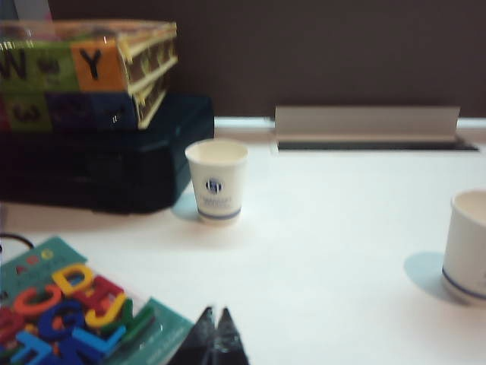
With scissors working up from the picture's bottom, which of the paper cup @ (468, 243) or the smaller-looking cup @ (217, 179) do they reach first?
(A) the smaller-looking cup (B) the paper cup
(B)

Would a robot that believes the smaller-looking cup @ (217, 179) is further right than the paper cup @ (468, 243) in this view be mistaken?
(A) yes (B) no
(A)

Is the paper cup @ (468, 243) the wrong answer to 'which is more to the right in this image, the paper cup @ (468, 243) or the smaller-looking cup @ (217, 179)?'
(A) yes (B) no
(B)

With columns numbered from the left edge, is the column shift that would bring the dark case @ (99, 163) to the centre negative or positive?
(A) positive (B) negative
(A)

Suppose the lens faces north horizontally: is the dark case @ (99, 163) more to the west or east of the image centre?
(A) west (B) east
(A)

